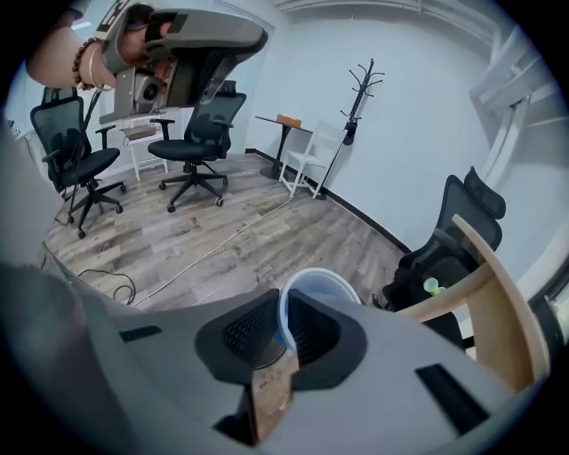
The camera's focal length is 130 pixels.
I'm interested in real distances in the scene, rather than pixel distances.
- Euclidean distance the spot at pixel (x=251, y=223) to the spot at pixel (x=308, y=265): 529 millimetres.
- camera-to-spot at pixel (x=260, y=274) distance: 748 millimetres.
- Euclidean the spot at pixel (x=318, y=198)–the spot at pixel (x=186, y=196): 1484 millimetres.
